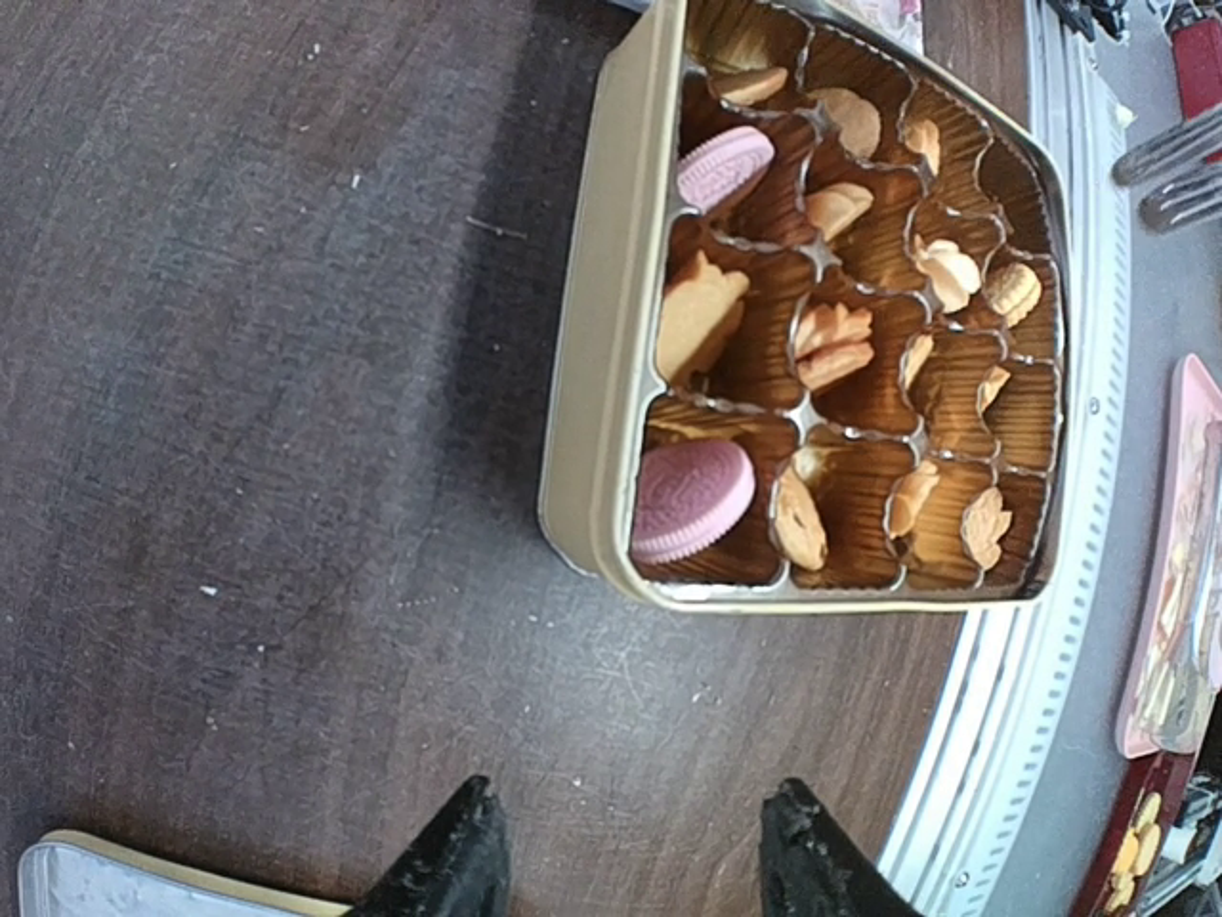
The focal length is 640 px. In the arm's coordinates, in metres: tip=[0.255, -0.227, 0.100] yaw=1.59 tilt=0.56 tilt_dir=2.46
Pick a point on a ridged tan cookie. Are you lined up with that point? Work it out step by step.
Ridged tan cookie: at (701, 304)
Going straight down, the gripper lands at: (513, 655)
Gap right in the picture: about 0.041 m
Gap up in the picture: about 0.096 m
Picture right, in the arm's axes = (cos(yaw), sin(yaw)) = (cos(1.59), sin(1.59)) = (-0.019, 1.000)
Picture up, in the arm's axes = (-sin(yaw), cos(yaw)) = (-1.000, -0.019)
Move = gap right * picture right + gap up * picture up = 0.041 * (-0.019, 1.000) + 0.096 * (-1.000, -0.019) = (-0.097, 0.039) m
Target = tip + move = (0.255, -0.227) + (-0.097, 0.039) = (0.158, -0.188) m
Distance to move = sqrt((-0.097)^2 + 0.039^2) = 0.105 m
Lined up (within 0.02 m)? 0.105 >= 0.02, so no
